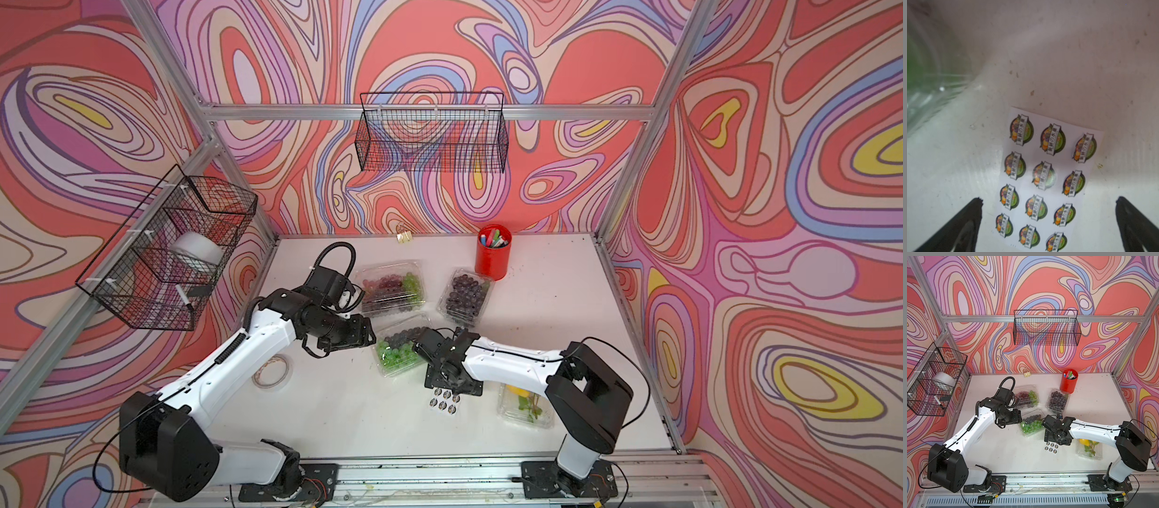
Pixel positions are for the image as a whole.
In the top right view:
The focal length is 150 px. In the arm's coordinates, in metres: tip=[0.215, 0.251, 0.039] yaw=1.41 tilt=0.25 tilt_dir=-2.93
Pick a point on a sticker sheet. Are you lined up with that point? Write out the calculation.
Sticker sheet: pixel (1046, 170)
Going straight down, the gripper lands at: (1054, 176)
Error right in the image ~ -0.007 m
Error up in the image ~ 0.005 m
Image right, in the arm's axes = (cos(yaw), sin(yaw)) = (cos(1.41), sin(1.41)) = (0.160, 0.987)
Image up, in the arm's axes = (-sin(yaw), cos(yaw)) = (-0.987, 0.160)
Move = error right * image right + error up * image up = -0.007 * (0.160, 0.987) + 0.005 * (-0.987, 0.160) = (-0.006, -0.006) m
New position = tip + move = (0.215, 0.251) + (-0.006, -0.006) = (0.209, 0.245) m
Distance to move = sqrt((-0.006)**2 + (-0.006)**2) = 0.008 m
Lined up (within 0.02 m)? 0.008 < 0.02, so yes
